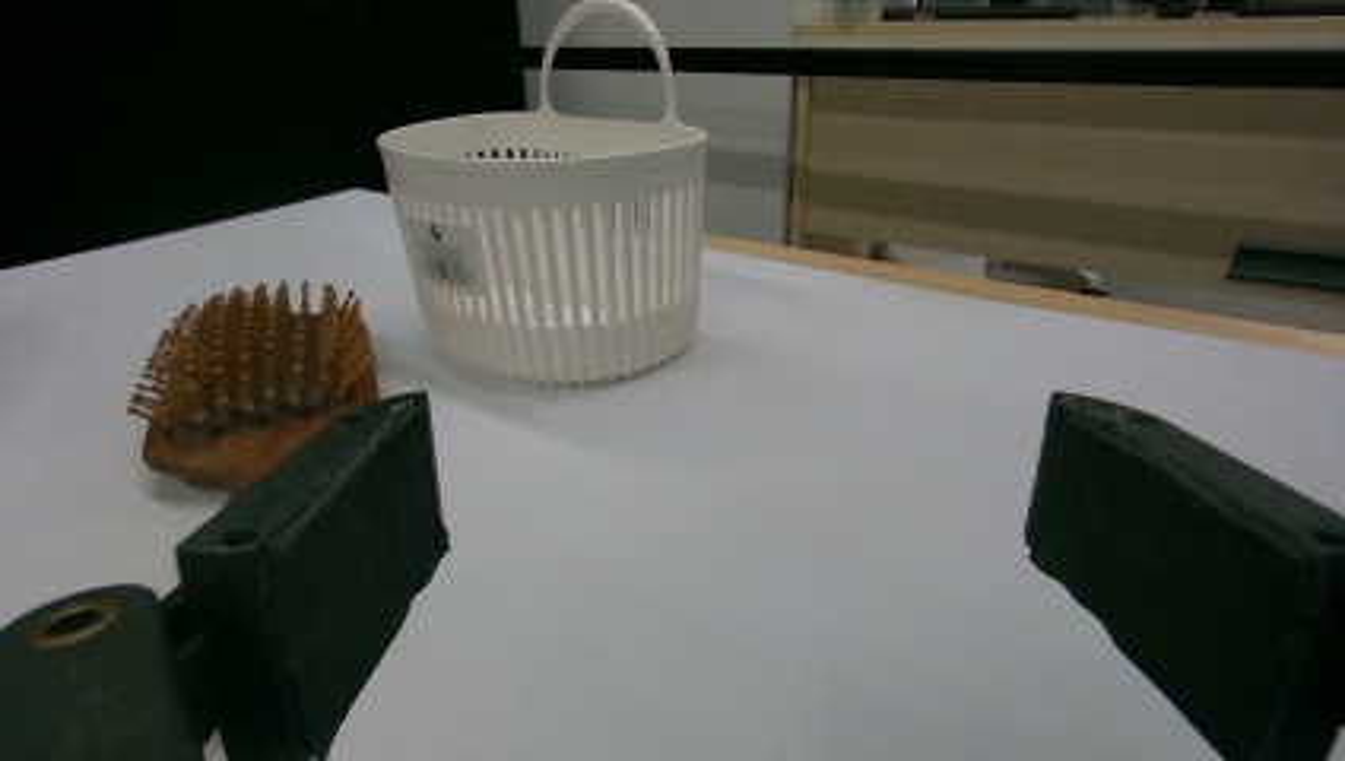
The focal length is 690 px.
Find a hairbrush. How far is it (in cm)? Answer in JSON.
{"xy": [258, 369], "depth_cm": 26.4}
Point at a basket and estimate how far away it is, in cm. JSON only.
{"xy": [547, 201], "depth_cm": 26.8}
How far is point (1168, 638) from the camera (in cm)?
7.6
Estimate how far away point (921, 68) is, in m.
1.023
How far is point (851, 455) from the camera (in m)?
0.261
